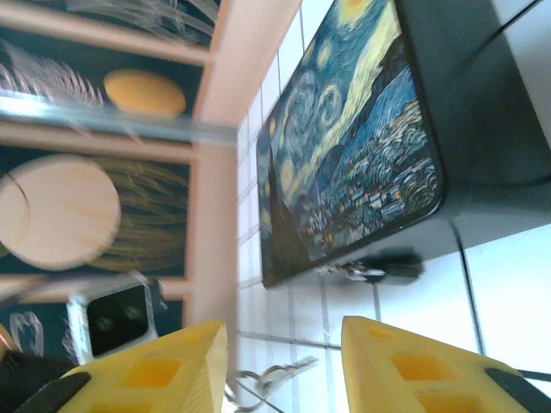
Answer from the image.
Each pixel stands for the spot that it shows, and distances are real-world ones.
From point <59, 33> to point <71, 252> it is 44.2 centimeters.
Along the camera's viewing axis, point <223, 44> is 65.6 centimeters out.
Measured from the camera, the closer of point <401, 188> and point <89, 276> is point <401, 188>.
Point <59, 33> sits 61.8 centimeters from the camera.
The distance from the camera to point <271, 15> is 59.2 centimeters.
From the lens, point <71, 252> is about 74.8 centimeters away.
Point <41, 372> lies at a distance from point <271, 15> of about 59.9 centimeters.
